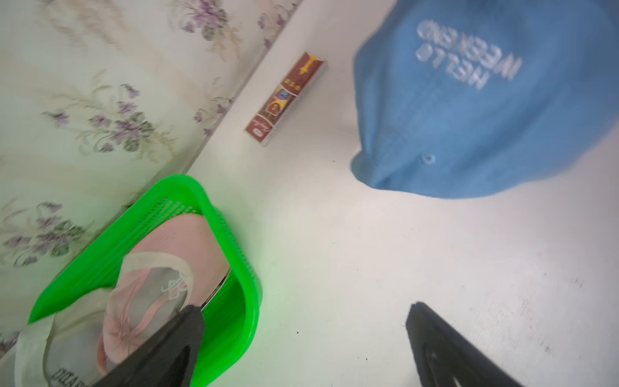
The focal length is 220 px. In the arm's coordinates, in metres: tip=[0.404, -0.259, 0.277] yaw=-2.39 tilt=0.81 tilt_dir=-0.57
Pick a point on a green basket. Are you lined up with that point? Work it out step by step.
Green basket: pixel (175, 196)
Where the gripper would land if lowered vertically: (347, 278)
Gap right in the picture ~ -0.270 m
Gap up in the picture ~ 0.121 m
Picture right, in the arm's axes = (cos(yaw), sin(yaw)) = (cos(-2.39), sin(-2.39)) = (-0.731, -0.683)
Picture up, in the arm's axes = (-sin(yaw), cos(yaw)) = (0.683, -0.731)
Move = gap right * picture right + gap up * picture up = -0.270 * (-0.731, -0.683) + 0.121 * (0.683, -0.731) = (0.280, 0.096) m
Goal = tip + move = (0.404, -0.259) + (0.280, 0.096) = (0.684, -0.163) m
Length of the move = sqrt(0.280**2 + 0.096**2) = 0.296 m
Lined up (within 0.02 m)? 0.296 >= 0.02, so no
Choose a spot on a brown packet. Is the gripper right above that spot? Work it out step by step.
Brown packet: pixel (304, 74)
Where the gripper would land if lowered vertically: (347, 278)
Gap right in the picture ~ -0.057 m
Gap up in the picture ~ 0.340 m
Picture right, in the arm's axes = (cos(yaw), sin(yaw)) = (cos(-2.39), sin(-2.39)) = (-0.731, -0.683)
Picture up, in the arm's axes = (-sin(yaw), cos(yaw)) = (0.683, -0.731)
Move = gap right * picture right + gap up * picture up = -0.057 * (-0.731, -0.683) + 0.340 * (0.683, -0.731) = (0.274, -0.210) m
Goal = tip + move = (0.404, -0.259) + (0.274, -0.210) = (0.678, -0.469) m
Length of the move = sqrt(0.274**2 + (-0.210)**2) = 0.345 m
Lined up (within 0.02 m)? 0.345 >= 0.02, so no
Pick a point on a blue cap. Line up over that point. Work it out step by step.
Blue cap: pixel (486, 84)
Where the gripper would land if lowered vertically: (347, 278)
Gap right in the picture ~ 0.083 m
Gap up in the picture ~ 0.089 m
Picture right, in the arm's axes = (cos(yaw), sin(yaw)) = (cos(-2.39), sin(-2.39)) = (-0.731, -0.683)
Picture up, in the arm's axes = (-sin(yaw), cos(yaw)) = (0.683, -0.731)
Move = gap right * picture right + gap up * picture up = 0.083 * (-0.731, -0.683) + 0.089 * (0.683, -0.731) = (0.000, -0.122) m
Goal = tip + move = (0.404, -0.259) + (0.000, -0.122) = (0.404, -0.381) m
Length of the move = sqrt(0.000**2 + (-0.122)**2) = 0.122 m
Lined up before the move (within 0.02 m)? 0.122 >= 0.02, so no
